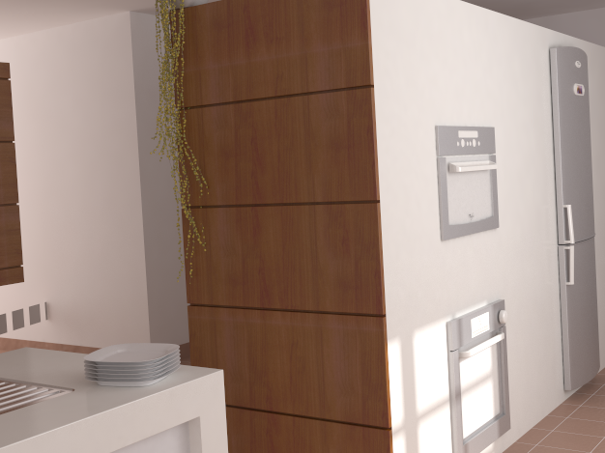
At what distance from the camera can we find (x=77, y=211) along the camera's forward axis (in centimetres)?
629

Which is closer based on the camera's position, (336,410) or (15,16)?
(336,410)

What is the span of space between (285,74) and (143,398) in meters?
1.50

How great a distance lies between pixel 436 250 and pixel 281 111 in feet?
2.70

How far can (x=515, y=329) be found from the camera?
4.13 m

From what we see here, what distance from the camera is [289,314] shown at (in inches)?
127

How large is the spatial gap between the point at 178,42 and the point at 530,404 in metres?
2.44

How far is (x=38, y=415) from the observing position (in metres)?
1.93

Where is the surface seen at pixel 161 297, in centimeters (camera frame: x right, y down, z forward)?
(-101, 51, 610)

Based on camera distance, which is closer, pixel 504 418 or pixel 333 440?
pixel 333 440

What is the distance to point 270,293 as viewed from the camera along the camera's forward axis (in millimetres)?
3275

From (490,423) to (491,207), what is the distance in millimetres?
946

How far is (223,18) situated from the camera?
3285 mm

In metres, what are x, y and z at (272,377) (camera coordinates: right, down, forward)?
(-0.12, 0.58, 3.30)

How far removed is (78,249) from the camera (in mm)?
6319

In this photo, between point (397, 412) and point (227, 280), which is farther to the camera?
point (227, 280)

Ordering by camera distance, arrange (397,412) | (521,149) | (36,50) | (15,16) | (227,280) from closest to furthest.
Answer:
(397,412) < (227,280) < (521,149) < (15,16) < (36,50)

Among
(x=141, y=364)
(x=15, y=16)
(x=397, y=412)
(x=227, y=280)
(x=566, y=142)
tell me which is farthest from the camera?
(x=15, y=16)

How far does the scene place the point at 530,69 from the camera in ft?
14.3

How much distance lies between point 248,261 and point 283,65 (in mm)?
761

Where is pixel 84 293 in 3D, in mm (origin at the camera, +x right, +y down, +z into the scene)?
(-1627, 498, 6322)

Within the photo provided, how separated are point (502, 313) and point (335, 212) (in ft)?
3.85

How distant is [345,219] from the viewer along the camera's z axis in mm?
3068
